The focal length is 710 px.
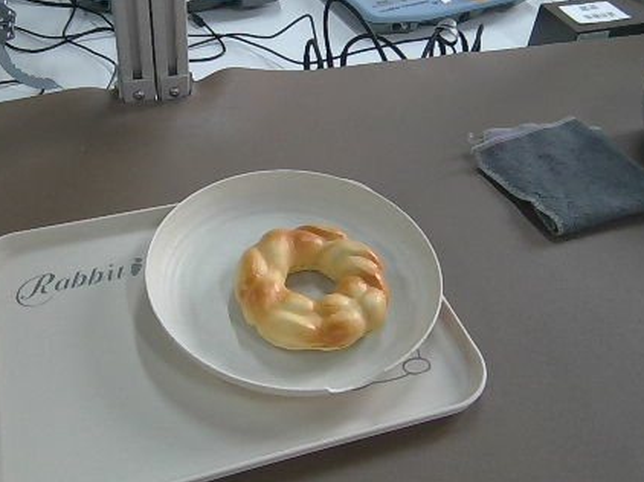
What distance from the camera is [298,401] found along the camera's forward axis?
1.418ft

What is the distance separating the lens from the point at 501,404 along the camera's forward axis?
17.68 inches

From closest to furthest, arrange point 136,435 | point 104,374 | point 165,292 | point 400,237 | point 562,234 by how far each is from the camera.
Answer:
point 136,435 < point 104,374 < point 165,292 < point 400,237 < point 562,234

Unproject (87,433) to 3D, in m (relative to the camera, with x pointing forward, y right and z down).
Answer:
(0.404, -0.135, 0.111)

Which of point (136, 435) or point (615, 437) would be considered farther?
point (615, 437)

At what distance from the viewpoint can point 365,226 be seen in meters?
0.539

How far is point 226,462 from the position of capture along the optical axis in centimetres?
40.0

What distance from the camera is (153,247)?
1.557 feet

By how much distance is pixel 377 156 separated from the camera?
0.620 metres

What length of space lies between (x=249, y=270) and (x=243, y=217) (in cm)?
7.8

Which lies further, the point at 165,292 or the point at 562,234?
the point at 562,234

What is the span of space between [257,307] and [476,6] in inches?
28.40

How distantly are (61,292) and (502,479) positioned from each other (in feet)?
0.994

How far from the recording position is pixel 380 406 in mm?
437

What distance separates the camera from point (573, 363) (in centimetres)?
47.8

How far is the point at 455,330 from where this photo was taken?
0.478 m

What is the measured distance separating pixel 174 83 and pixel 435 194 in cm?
25.7

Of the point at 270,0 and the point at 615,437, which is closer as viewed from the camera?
the point at 615,437

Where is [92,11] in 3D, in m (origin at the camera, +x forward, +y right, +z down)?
(0.976, -0.324, -0.325)

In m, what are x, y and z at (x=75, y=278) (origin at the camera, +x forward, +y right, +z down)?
(0.485, -0.171, 0.026)

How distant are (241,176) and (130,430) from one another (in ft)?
0.691

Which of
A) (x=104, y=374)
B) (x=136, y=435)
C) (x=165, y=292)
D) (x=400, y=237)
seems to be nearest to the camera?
(x=136, y=435)

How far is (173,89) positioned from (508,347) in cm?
37.2
